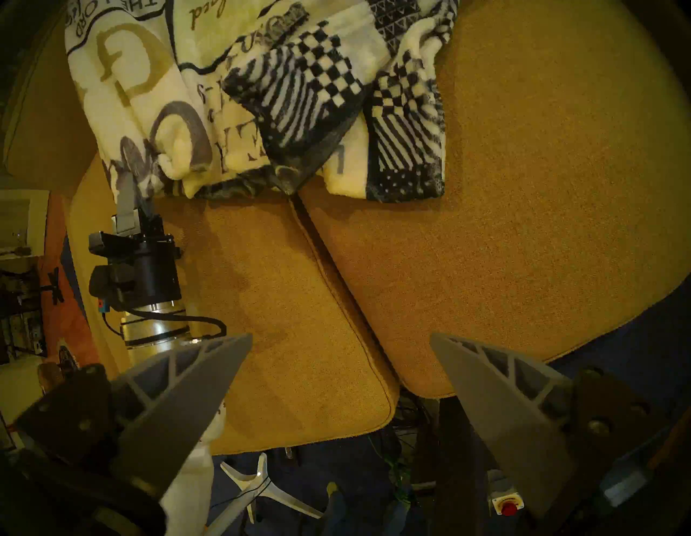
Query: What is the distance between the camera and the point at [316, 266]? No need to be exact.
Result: Approximately 13 in
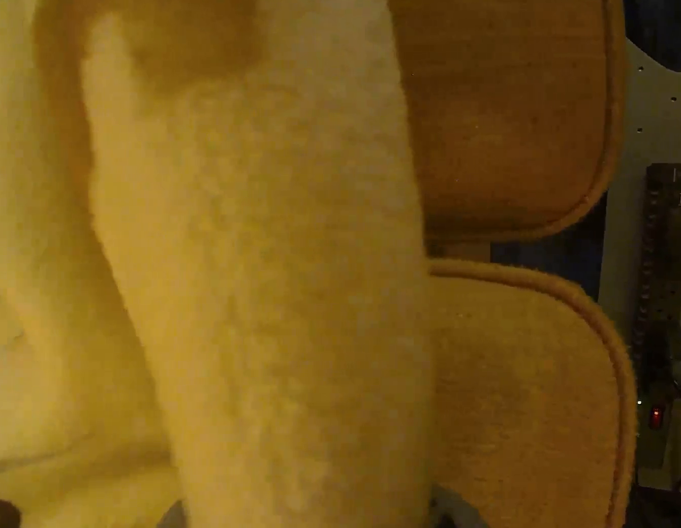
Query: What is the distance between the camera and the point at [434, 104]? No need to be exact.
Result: Approximately 7 in
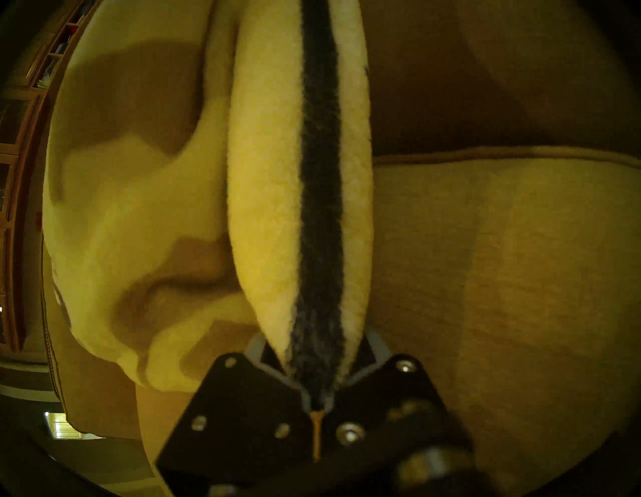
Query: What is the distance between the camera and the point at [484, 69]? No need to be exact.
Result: Approximately 4 in
